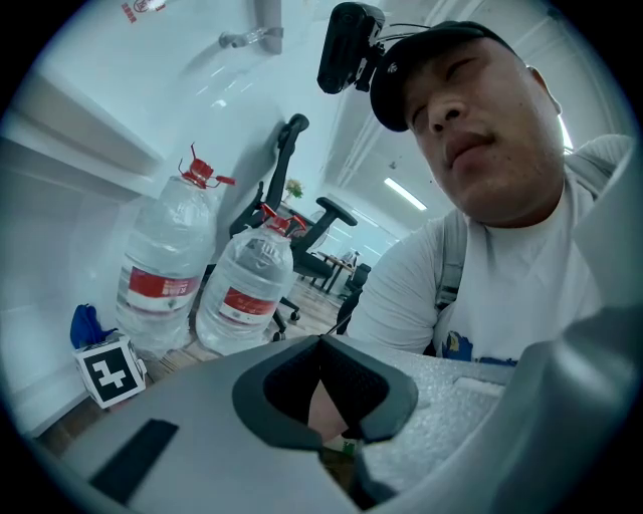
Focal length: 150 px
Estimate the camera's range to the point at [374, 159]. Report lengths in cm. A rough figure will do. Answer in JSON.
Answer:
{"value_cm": 313}
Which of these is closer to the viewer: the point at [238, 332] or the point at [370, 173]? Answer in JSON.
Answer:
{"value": "point at [238, 332]"}
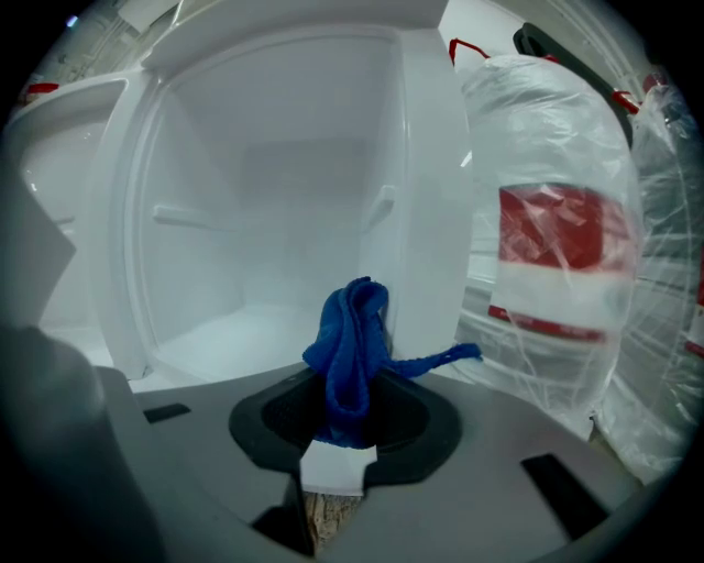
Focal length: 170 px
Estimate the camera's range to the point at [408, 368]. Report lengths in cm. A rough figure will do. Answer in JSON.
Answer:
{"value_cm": 8}
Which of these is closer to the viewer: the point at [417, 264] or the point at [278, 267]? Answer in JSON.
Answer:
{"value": "point at [417, 264]"}
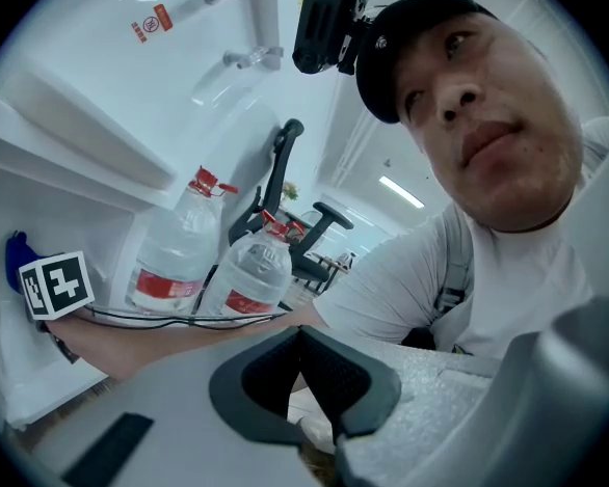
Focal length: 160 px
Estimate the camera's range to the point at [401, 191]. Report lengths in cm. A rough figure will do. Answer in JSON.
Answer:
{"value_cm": 319}
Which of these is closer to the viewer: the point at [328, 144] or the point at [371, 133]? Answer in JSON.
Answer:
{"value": "point at [371, 133]"}
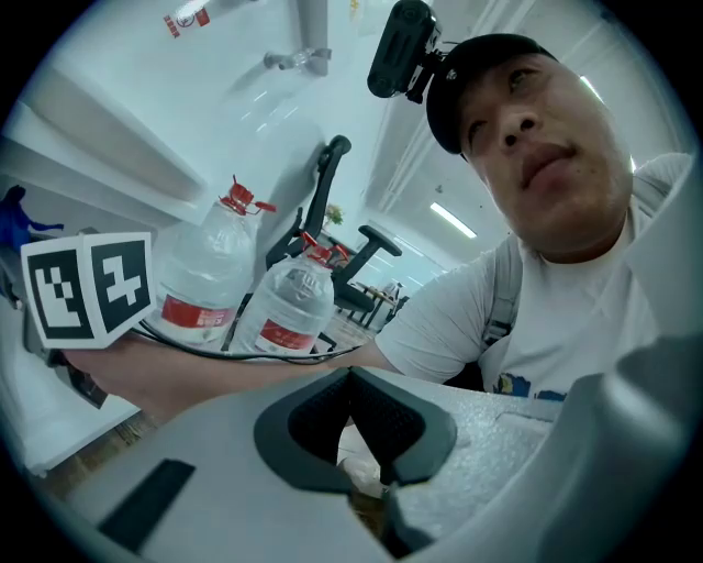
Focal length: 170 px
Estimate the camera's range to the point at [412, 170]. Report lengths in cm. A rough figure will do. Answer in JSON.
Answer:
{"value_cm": 248}
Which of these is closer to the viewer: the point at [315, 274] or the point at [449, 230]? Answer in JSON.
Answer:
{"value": "point at [315, 274]"}
